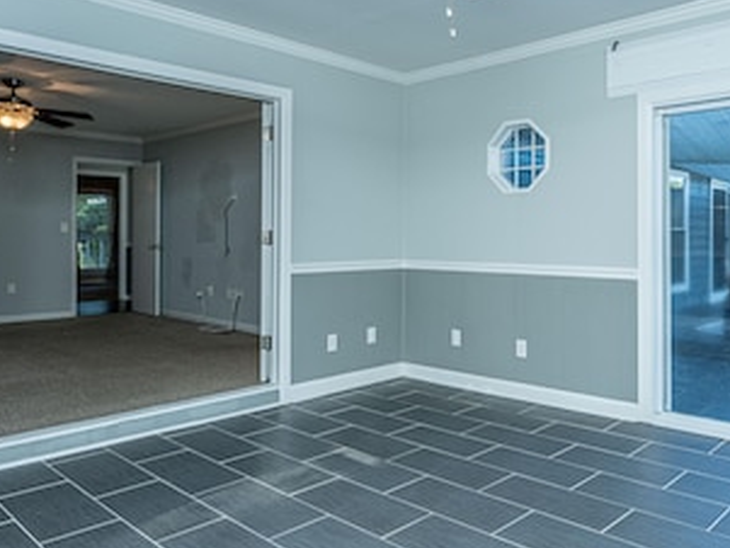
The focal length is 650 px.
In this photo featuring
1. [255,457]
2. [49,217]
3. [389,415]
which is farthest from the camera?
[49,217]

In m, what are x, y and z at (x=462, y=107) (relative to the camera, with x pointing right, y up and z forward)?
(0.76, 1.29, 4.86)

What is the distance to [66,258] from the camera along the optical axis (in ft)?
28.7

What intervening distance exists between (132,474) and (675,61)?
3.73 m

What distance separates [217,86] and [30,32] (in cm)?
108

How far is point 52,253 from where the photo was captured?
8.65m

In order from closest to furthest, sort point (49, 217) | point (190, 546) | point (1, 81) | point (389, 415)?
1. point (190, 546)
2. point (389, 415)
3. point (1, 81)
4. point (49, 217)

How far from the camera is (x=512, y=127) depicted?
15.0ft

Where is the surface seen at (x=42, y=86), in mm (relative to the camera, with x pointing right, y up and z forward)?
(-3018, 1799, 6237)

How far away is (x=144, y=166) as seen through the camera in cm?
933

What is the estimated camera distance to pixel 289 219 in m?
4.55

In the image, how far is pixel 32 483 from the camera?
3.22 meters

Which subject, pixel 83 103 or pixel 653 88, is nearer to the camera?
pixel 653 88

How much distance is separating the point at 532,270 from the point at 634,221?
0.81 metres

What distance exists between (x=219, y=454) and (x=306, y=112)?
2.39 m

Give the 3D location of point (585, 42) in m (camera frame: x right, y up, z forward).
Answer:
(1.46, 1.53, 4.06)

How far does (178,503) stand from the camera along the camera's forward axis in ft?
9.75

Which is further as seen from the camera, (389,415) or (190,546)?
(389,415)

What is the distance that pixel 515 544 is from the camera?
250 centimetres

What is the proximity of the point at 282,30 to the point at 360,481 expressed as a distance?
2.85 meters

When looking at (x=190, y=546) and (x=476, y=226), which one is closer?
(x=190, y=546)

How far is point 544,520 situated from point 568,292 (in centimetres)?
194

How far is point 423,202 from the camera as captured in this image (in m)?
5.18
